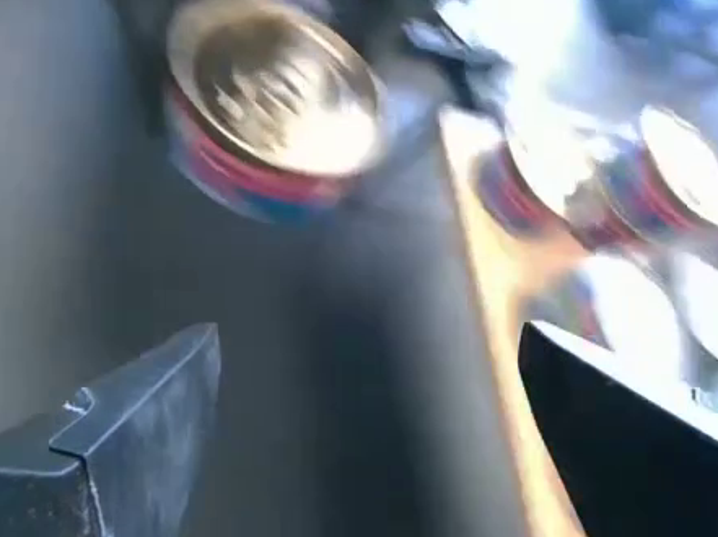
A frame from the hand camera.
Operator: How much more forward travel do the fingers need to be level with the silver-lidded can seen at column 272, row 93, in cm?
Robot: I'd say 11.0 cm.
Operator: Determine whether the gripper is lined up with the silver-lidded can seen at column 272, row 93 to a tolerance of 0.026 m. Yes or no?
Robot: No.
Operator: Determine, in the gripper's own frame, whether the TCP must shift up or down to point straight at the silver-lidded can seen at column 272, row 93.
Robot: You'd move up.
